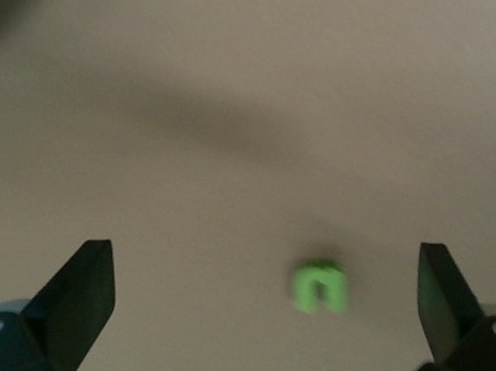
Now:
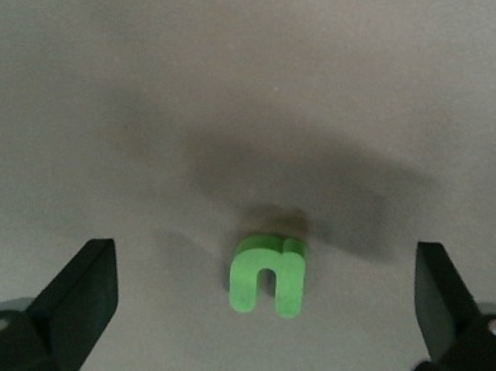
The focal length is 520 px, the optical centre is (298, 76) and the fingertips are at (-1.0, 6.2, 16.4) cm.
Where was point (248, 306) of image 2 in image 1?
[308, 309]
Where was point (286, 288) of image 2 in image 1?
[332, 293]
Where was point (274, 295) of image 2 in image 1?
[325, 299]
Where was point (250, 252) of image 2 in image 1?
[302, 270]
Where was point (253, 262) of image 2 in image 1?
[305, 276]
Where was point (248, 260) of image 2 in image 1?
[301, 276]
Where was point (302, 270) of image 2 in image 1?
[341, 279]
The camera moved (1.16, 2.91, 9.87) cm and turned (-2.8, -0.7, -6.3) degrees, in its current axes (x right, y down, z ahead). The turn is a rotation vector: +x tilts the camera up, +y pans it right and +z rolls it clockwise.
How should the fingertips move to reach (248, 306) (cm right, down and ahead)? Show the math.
Match in image 1: (308, 309)
Lens distortion: small
With the camera's turn undone = (308, 309) rotated by (2.8, 0.7, 6.3) degrees = (290, 279)
Disparity in x = 290 − 248 = 42 px
Pixels from centre = 290 − 298 = -8 px
Depth = (focal length × move right − pixels from centre × move ahead) ÷ disparity = (520 × 1.16 − (-8) × 9.87) ÷ 42 = (603.2 − (-78.96)) ÷ 42 = 682.16 ÷ 42 = 16.2 cm
Right of the camera = (x − centre x) × depth ÷ focal length = (248 − 298) × 16.2 ÷ 520 = -1.6 cm
Down from the camera = (y − centre y) × depth ÷ focal length = (306 − 76) × 16.2 ÷ 520 = 7.2 cm
Offset = (right, down, depth) − fingertips = (-1.6, 7.2, 16.2) − (-1.0, 6.2, 16.4) = (-0.6, 1.0, -0.2) cm
Is that point where the fingertips would close? yes
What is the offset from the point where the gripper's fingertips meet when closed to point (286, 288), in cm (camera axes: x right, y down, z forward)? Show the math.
Match in image 1: (332, 293)
Lens distortion: small
With the camera's turn undone = (332, 293) rotated by (2.8, 0.7, 6.3) degrees = (315, 267)
Disparity in x = 315 − 286 = 29 px
Pixels from centre = 315 − 298 = 17 px
Depth = (focal length × move right − pixels from centre × move ahead) ÷ disparity = (520 × 1.16 − 17 × 9.87) ÷ 29 = (603.2 − 167.79) ÷ 29 = 435.41 ÷ 29 = 15.0 cm
Right of the camera = (x − centre x) × depth ÷ focal length = (286 − 298) × 15.0 ÷ 520 = -0.3 cm
Down from the camera = (y − centre y) × depth ÷ focal length = (288 − 76) × 15.0 ÷ 520 = 6.1 cm
Offset = (right, down, depth) − fingertips = (-0.3, 6.1, 15.0) − (-1.0, 6.2, 16.4) = (0.7, -0.1, -1.4) cm
Is that point where the fingertips would close? yes
